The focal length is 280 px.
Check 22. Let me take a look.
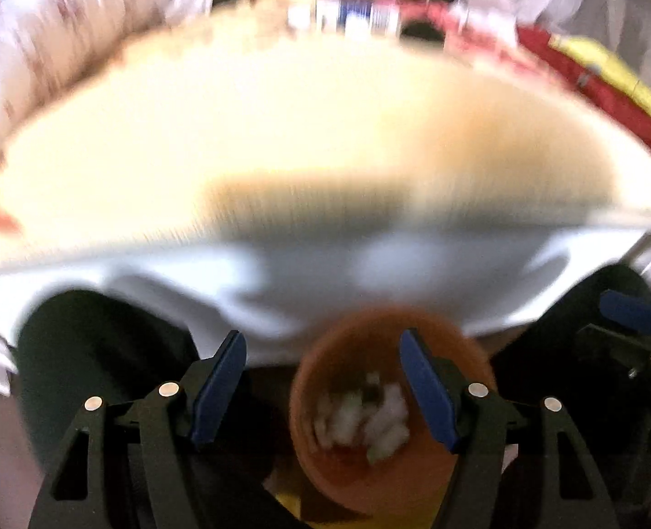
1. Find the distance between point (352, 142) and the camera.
11.2 centimeters.
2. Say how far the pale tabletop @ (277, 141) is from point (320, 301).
17.5 centimeters.
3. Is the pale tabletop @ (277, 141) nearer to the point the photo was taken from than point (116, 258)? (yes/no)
Yes.
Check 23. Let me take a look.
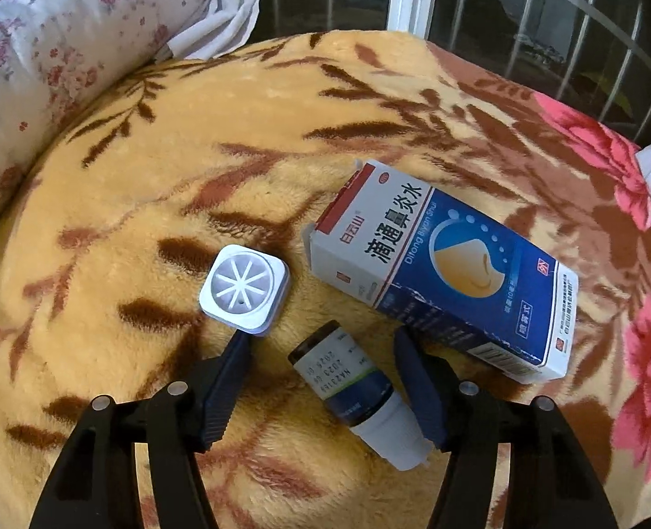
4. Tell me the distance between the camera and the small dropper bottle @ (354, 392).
8.6 centimeters.
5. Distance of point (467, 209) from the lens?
10.5 centimeters.
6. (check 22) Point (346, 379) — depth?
46.0 centimeters.
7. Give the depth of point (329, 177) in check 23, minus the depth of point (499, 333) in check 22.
-33.2 centimeters.
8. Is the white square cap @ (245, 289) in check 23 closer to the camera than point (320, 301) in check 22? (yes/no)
Yes.
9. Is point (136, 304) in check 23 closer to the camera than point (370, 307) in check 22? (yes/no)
Yes.
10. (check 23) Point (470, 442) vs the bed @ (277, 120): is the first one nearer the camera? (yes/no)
Yes.
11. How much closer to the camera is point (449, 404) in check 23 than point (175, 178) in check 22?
4.0 centimeters.
